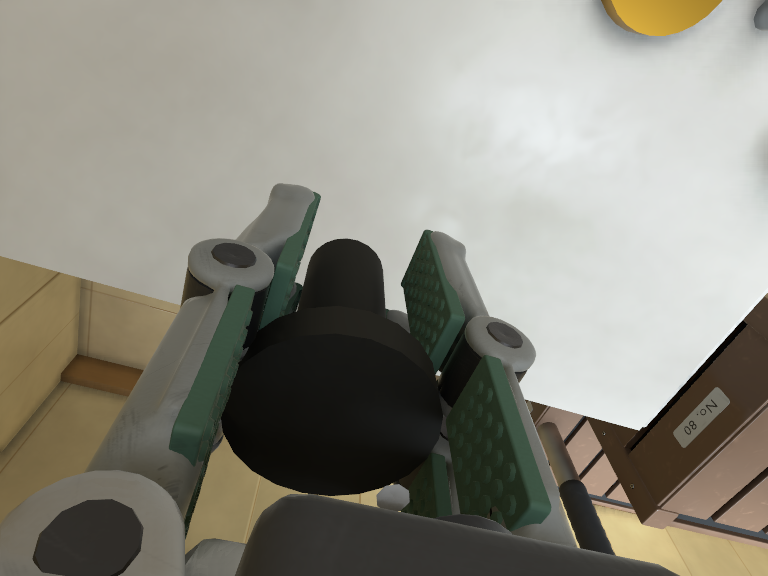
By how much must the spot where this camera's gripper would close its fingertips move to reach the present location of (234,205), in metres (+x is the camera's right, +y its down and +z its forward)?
(-0.087, -0.061, 0.177)

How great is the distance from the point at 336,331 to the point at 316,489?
46mm

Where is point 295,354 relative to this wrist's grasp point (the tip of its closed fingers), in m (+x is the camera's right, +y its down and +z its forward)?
(-0.006, 0.006, -0.042)

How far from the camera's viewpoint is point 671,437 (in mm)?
514

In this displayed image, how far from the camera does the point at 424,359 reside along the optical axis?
102mm

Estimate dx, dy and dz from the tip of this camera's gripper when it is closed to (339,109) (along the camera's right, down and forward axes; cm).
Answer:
(-1.6, -11.3, 14.8)

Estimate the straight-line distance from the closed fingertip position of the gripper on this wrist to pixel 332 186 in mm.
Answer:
188

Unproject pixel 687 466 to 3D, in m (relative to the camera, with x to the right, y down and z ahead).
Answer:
(0.310, 0.183, 0.486)

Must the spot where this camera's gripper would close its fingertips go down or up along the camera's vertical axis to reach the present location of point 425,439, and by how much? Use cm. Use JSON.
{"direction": "down", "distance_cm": 2.7}

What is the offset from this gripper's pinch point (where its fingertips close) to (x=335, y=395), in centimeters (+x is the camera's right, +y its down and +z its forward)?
(0.1, 1.5, -3.6)

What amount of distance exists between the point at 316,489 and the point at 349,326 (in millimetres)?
46

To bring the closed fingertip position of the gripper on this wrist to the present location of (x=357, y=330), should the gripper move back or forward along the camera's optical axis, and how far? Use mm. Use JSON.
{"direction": "back", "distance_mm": 42}

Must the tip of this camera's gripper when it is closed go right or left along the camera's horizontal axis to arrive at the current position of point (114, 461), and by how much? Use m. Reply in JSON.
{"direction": "left", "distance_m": 0.021}

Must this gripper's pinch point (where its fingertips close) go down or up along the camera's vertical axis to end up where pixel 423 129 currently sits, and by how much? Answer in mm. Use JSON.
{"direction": "up", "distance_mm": 104}

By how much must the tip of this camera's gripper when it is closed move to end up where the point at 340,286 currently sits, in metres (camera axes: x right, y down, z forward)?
(-0.001, -0.007, -0.006)

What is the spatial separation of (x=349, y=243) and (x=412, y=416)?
0.07 metres

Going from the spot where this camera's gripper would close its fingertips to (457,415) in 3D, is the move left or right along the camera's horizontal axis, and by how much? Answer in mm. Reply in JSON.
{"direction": "right", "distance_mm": 26}

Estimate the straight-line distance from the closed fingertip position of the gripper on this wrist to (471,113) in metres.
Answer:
0.20

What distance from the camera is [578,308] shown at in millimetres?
360

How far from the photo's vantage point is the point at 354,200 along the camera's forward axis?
31.2 cm
